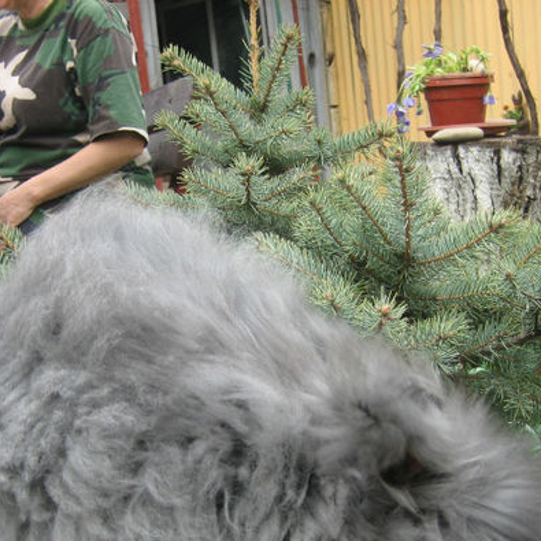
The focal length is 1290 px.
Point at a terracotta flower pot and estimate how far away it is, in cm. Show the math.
Position in the image: (456, 97)
Edges: (426, 104), (486, 92)
Apparent span = √((486 − 426)² + (104 − 92)²) = 61 px
True span ≈ 17.1 cm
Depth = focal length × true span ÷ apparent span = 1290 × 17.1 ÷ 61 = 361.6 cm
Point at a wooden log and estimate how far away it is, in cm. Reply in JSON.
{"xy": [489, 174], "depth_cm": 320.0}
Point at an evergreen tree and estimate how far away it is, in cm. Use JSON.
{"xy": [411, 247], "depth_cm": 201.9}
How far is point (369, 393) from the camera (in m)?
1.660
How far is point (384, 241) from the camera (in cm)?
202.6
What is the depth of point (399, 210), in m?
1.991
